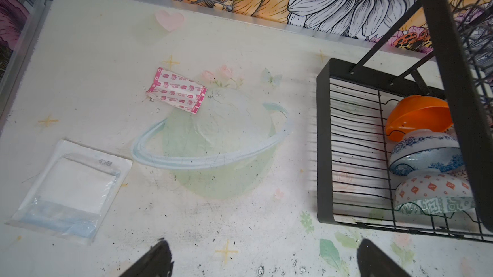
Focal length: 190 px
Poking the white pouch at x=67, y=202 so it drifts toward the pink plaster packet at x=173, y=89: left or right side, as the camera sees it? Left
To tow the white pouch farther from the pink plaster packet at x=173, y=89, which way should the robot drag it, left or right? Left
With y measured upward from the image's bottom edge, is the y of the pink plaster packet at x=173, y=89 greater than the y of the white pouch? Yes
